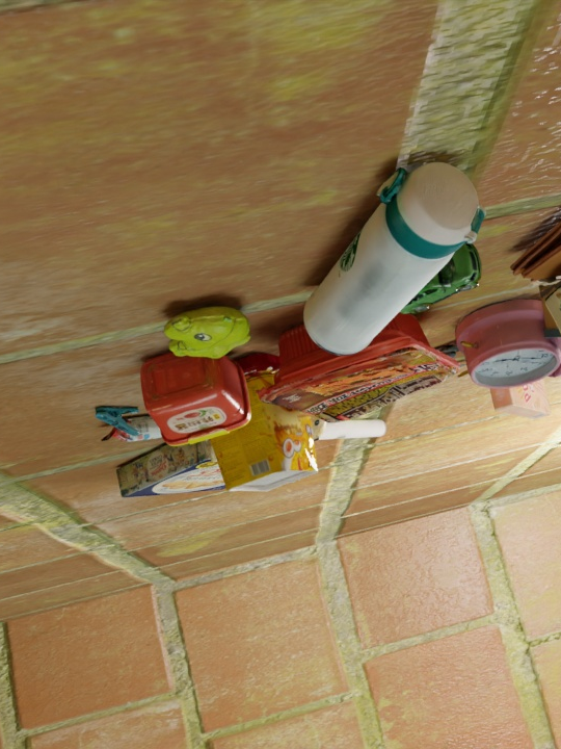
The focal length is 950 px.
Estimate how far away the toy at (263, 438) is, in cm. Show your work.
Edges: (210, 440), (314, 442)
Physical span: about 12.6 cm
Span in the image = sqrt((314 - 210)^2 + (442 - 440)^2) = 104 px
Distance from the camera = focal length * physical span / span in the image = 950 * 12.6 / 104 = 115.1 cm
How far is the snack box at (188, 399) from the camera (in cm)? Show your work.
Edges: (143, 399), (249, 399)
Physical span: about 10.1 cm
Span in the image = 249 - 143 = 106 px
Distance from the camera = focal length * physical span / span in the image = 950 * 10.1 / 106 = 90.5 cm
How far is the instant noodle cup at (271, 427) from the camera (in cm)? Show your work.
Edges: (262, 362), (262, 490)
Physical span: about 13.6 cm
Span in the image = 490 - 362 = 128 px
Distance from the camera = focal length * physical span / span in the image = 950 * 13.6 / 128 = 100.9 cm
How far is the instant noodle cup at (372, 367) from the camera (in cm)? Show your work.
Edges: (263, 392), (460, 371)
Physical span: about 19.6 cm
Span in the image = sqrt((460 - 263)^2 + (392 - 371)^2) = 198 px
Distance from the camera = focal length * physical span / span in the image = 950 * 19.6 / 198 = 94.0 cm
